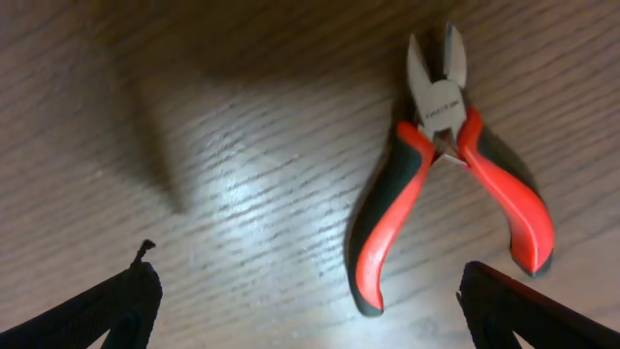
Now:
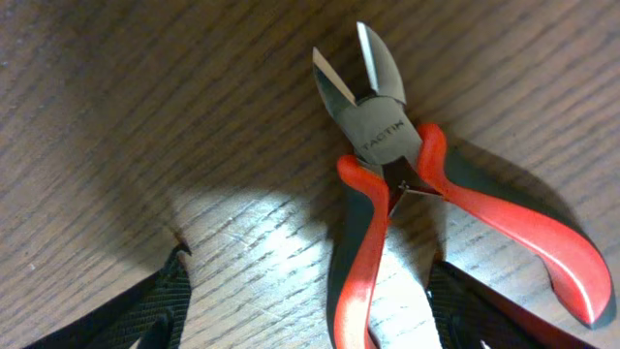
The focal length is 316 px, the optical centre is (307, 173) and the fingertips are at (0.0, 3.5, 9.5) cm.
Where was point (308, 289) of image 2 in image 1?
[337, 226]
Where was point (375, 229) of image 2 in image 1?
[415, 181]
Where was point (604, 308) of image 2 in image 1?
[544, 262]
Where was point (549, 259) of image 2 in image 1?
[525, 225]
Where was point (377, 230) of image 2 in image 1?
[416, 182]
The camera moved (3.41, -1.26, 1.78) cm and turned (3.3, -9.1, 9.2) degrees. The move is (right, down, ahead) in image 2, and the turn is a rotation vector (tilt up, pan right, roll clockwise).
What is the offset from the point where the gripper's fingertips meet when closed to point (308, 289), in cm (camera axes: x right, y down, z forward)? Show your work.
Match in image 1: (337, 226)
Lens distortion: small
Corrected for the turn = (337, 226) rotated by (-3.3, 9.1, -9.2) degrees = (399, 237)
Parallax in x = 399 - 308 = 91 px
Pixels from centre = 399 - 307 = 92 px
Depth = (focal length × move right - pixels from centre × move ahead) / parallax = (316 × 3.41 - 92 × 1.78) / 91 = (1077.56 - 163.76) / 91 = 913.8 / 91 = 10.0 cm
Right of the camera = (x - centre x) × depth / focal length = (308 - 307) × 10.0 / 316 = 0.0 cm
Down from the camera = (y - centre y) × depth / focal length = (289 - 173) × 10.0 / 316 = 3.7 cm
Offset = (right, down, depth) - fingertips = (0.0, 3.7, 10.0) - (0.0, 3.5, 9.5) = (0.0, 0.2, 0.5) cm
If I closed now, would that point be between the fingertips? yes
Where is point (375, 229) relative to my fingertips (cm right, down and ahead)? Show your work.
Match in image 1: (415, 181)
Lens distortion: small
Corrected for the turn = (415, 181) rotated by (-3.3, 9.1, -9.2) degrees = (476, 178)
Parallax in x = 476 - 375 = 101 px
Pixels from centre = 476 - 307 = 169 px
Depth = (focal length × move right - pixels from centre × move ahead) / parallax = (316 × 3.41 - 169 × 1.78) / 101 = (1077.56 - 300.82) / 101 = 776.74 / 101 = 7.7 cm
Right of the camera = (x - centre x) × depth / focal length = (375 - 307) × 7.7 / 316 = 1.7 cm
Down from the camera = (y - centre y) × depth / focal length = (229 - 173) × 7.7 / 316 = 1.4 cm
Offset = (right, down, depth) - fingertips = (1.7, 1.4, 7.7) - (0.0, 3.5, 9.5) = (1.7, -2.1, -1.8) cm
If I closed now, would that point be between the fingertips? no
